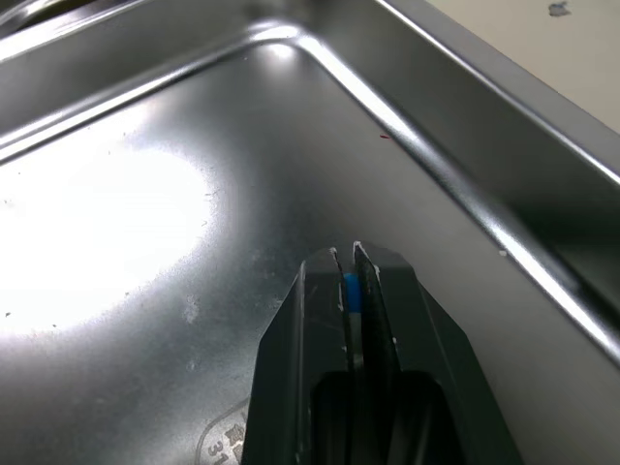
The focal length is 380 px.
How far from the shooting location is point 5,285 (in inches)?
4.35

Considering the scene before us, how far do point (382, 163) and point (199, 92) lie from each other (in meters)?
0.077

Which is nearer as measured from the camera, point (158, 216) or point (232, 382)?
point (232, 382)

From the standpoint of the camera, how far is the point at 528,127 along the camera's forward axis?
0.318ft

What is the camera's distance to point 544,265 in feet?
0.322

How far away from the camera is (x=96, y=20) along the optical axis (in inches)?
5.19

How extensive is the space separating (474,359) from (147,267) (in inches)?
3.50

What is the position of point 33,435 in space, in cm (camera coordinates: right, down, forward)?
(-6.6, 4.8, 8.9)

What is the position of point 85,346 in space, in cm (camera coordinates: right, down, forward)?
(-6.0, 3.0, 9.9)

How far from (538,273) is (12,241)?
156 millimetres

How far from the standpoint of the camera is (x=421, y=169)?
0.119 metres

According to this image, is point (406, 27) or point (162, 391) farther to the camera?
point (406, 27)

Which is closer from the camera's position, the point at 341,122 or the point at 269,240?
the point at 269,240

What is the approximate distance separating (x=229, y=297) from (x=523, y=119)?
91 millimetres

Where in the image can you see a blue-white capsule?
(349, 292)

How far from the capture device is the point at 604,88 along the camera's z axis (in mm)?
126

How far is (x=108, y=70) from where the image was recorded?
0.139 metres

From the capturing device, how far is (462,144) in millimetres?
111
